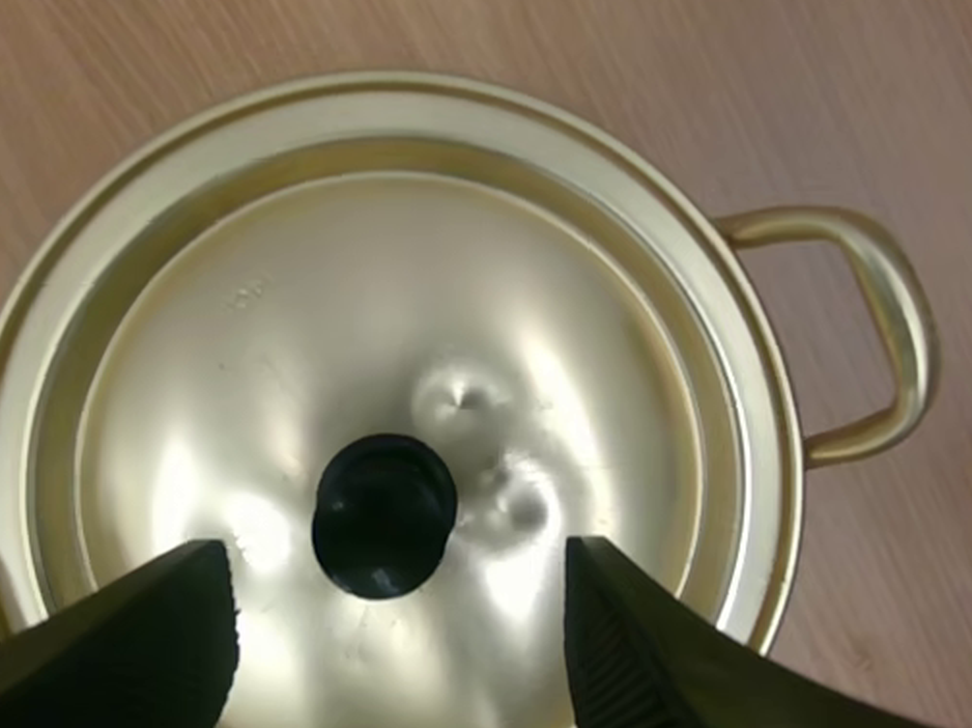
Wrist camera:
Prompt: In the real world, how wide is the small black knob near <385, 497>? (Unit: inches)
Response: 1.0 in

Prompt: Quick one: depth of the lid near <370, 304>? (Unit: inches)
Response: 6.0 in

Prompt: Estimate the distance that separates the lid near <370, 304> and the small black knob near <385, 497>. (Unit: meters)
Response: 0.041 m

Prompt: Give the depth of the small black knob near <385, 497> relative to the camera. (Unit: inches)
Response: 5.3 in

